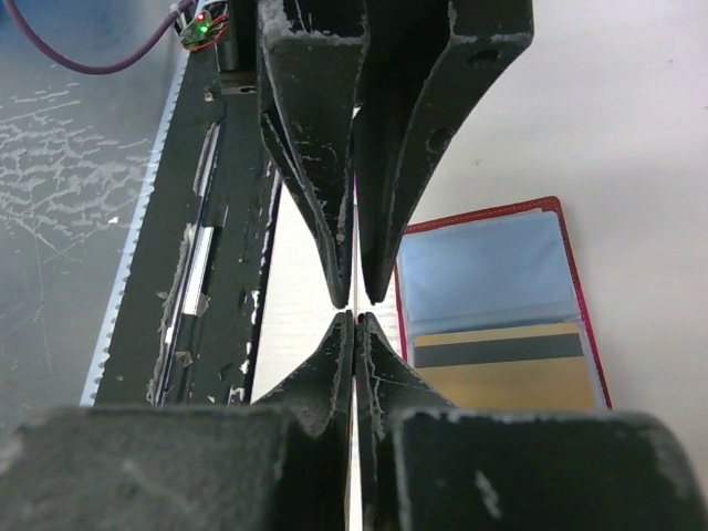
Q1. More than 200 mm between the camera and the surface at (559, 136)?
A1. yes

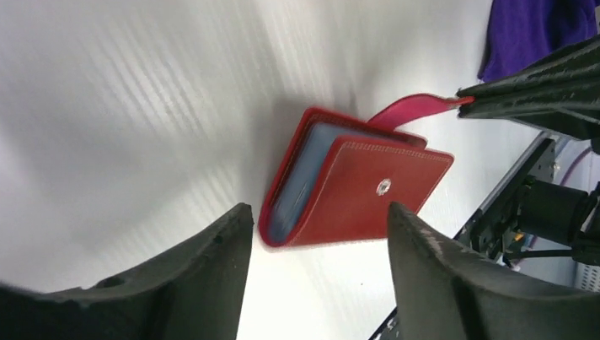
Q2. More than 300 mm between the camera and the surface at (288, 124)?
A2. no

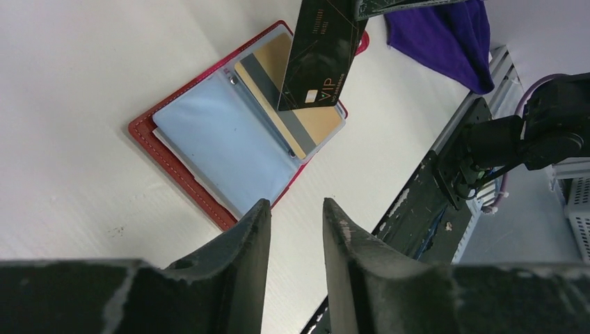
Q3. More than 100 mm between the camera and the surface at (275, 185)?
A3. yes

